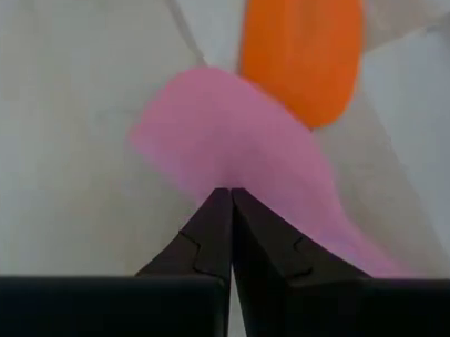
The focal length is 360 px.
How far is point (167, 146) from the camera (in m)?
0.107
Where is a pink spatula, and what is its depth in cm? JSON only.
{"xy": [220, 136], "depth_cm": 10.7}
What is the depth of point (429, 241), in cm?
10.8
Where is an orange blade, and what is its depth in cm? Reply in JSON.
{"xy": [303, 29], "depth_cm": 10.7}
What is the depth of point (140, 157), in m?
0.107
